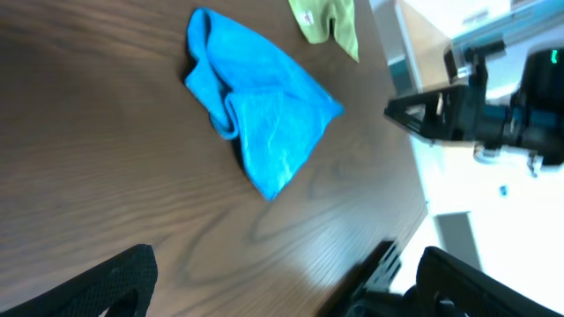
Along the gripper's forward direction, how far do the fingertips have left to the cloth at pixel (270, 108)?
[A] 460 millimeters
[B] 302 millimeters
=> B
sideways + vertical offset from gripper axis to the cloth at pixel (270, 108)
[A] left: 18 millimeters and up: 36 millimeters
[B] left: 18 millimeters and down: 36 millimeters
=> B
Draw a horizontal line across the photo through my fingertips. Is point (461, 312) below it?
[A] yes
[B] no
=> A
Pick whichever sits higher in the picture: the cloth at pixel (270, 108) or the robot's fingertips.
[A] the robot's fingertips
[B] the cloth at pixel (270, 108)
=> B
